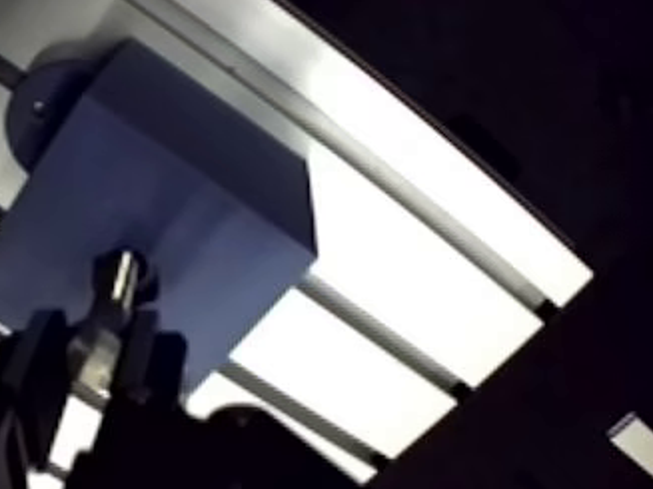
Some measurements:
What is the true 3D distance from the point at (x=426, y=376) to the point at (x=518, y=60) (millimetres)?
Estimated: 973 millimetres.
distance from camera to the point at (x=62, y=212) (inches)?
About 7.5 inches from the camera.
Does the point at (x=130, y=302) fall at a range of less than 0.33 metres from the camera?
yes
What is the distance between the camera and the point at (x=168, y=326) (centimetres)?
20.8 centimetres.
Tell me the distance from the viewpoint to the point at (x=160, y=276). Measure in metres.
Somewhere near 0.201 metres.
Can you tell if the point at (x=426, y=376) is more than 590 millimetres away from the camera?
no
